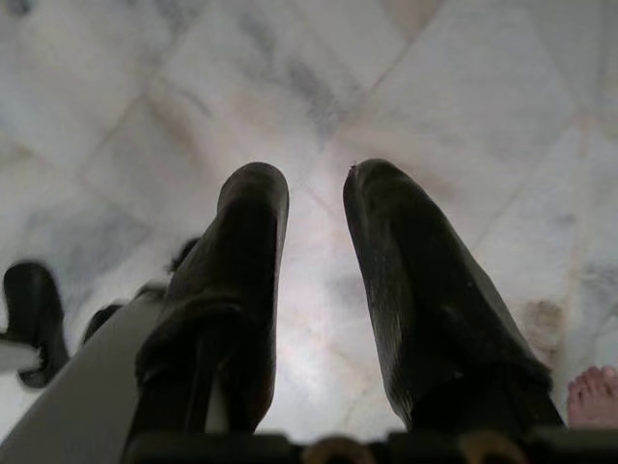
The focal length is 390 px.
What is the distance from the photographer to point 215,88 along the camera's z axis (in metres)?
0.640

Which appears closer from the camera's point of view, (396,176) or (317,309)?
(396,176)

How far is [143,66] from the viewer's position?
0.628m

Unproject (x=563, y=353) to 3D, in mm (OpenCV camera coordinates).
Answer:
(472, 239, 722)

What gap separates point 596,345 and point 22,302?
98.5cm

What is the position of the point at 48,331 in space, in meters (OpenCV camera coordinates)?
(-0.404, 0.166, 0.606)

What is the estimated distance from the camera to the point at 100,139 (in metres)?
0.621

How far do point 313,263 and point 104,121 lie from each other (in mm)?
404

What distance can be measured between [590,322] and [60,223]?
94.0cm

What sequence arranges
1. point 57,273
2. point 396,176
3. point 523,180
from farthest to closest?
point 523,180, point 57,273, point 396,176

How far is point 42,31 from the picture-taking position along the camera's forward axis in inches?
24.11

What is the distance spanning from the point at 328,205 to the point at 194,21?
0.370 metres

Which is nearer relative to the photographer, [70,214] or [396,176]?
[396,176]

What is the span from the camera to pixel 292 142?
65.1 cm

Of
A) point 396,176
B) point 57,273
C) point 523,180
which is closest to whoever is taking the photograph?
point 396,176

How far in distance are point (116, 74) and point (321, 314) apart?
1.679 ft

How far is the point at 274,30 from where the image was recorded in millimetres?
653

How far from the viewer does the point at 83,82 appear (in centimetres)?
61.8

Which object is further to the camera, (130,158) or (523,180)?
(523,180)

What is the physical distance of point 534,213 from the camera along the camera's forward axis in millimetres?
709

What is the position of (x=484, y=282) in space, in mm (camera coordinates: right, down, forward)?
(35, 12, 78)

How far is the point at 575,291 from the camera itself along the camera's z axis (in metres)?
0.720

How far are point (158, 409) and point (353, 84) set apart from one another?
0.663 meters
